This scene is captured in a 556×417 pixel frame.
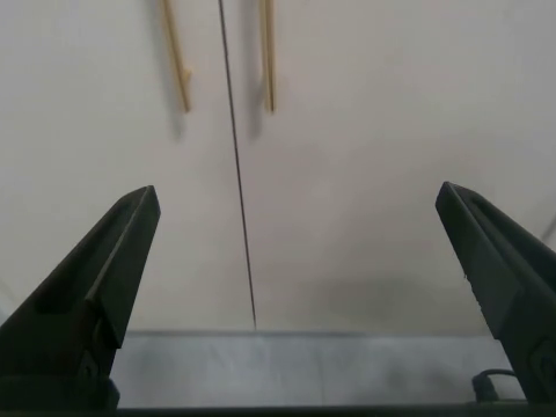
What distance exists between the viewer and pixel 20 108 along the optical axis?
1.113ft

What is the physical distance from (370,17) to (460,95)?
0.373 feet

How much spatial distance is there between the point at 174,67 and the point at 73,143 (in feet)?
0.454

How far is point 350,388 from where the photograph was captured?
69.9cm

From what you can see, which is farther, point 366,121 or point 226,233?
point 226,233

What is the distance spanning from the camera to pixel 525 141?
0.377 m

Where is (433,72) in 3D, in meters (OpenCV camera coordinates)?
(0.133, -0.117, 0.324)

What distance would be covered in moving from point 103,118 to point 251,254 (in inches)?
9.50

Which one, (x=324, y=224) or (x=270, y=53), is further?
(x=324, y=224)

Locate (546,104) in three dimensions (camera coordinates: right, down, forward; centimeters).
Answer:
(24.7, -9.6, 34.9)

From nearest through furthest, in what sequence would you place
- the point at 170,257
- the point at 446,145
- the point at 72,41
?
the point at 72,41
the point at 446,145
the point at 170,257

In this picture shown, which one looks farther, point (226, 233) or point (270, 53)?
point (226, 233)

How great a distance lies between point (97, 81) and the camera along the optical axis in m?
0.323

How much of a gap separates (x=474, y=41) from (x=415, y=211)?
195 mm

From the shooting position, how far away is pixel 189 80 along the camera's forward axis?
324mm

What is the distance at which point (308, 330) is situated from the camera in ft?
2.117

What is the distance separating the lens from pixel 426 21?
29.5 cm

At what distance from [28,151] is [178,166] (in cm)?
15.0

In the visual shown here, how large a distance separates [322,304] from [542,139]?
35.8 centimetres

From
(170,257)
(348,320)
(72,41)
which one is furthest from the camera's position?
(348,320)

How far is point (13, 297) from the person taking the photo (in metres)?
0.556

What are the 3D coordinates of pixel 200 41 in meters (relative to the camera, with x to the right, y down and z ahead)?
(-0.062, -0.135, 0.302)

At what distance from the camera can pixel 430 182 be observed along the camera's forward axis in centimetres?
41.1
